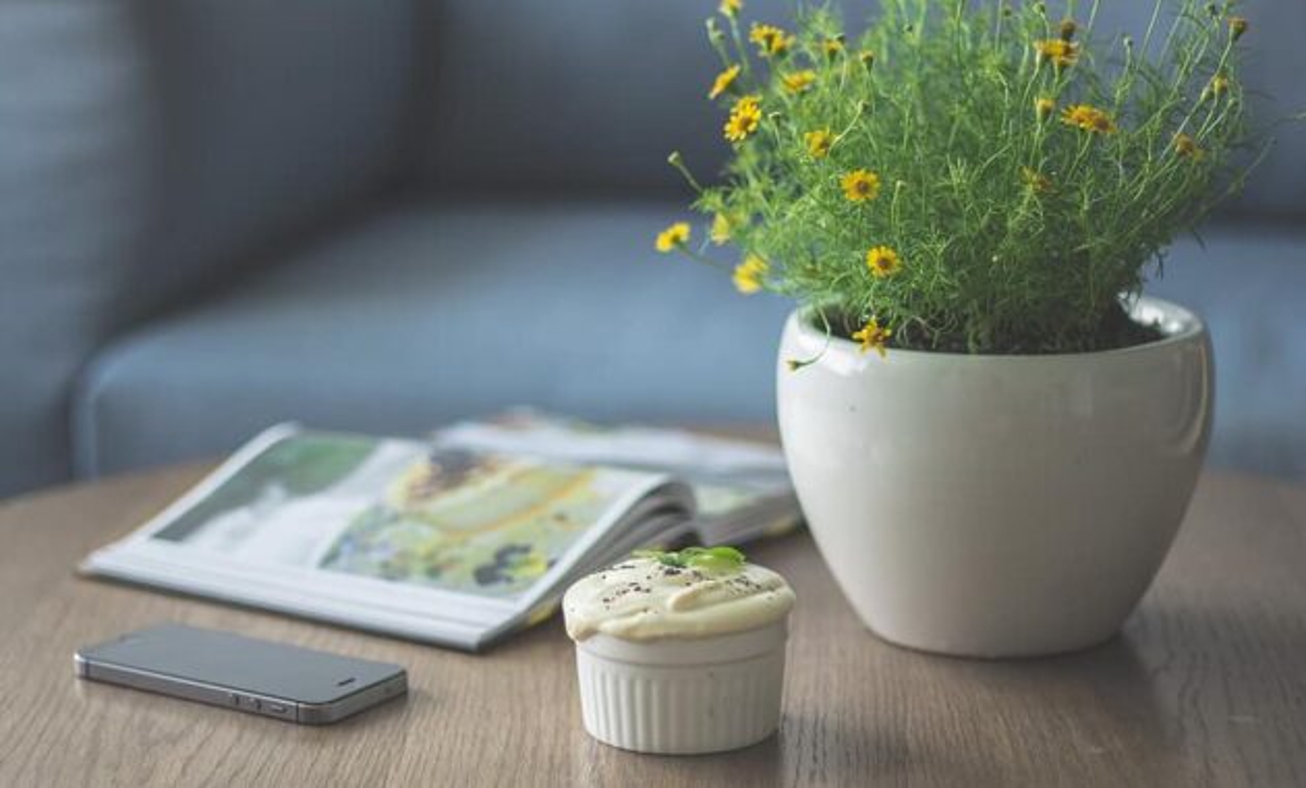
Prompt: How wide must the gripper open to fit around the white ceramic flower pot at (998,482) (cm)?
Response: About 15.6 cm, judging by the image.

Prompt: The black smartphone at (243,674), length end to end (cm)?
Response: Estimated 12.7 cm.

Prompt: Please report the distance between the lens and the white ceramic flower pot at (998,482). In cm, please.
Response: Around 112.0 cm.

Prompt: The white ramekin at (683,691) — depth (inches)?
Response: About 41.7 in from the camera.

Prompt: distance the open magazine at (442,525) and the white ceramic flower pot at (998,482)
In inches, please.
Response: Roughly 11.5 in.

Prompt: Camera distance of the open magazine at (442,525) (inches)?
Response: The depth is 51.3 in.

